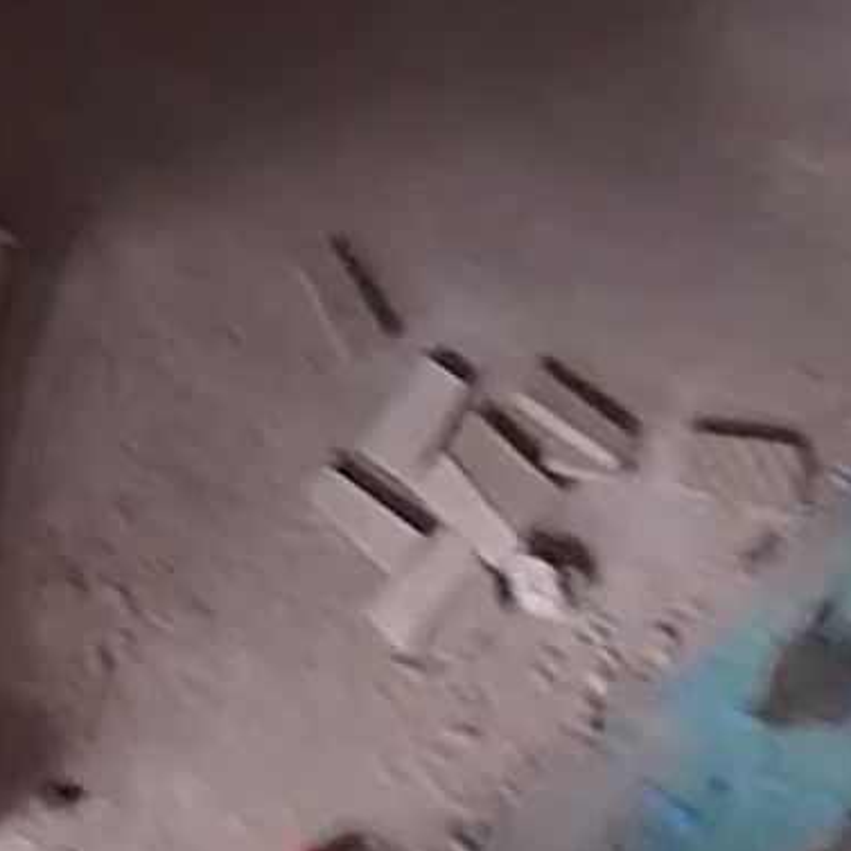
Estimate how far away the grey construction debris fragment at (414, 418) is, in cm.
63.6
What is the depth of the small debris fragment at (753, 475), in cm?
64.0
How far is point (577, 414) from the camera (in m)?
0.641
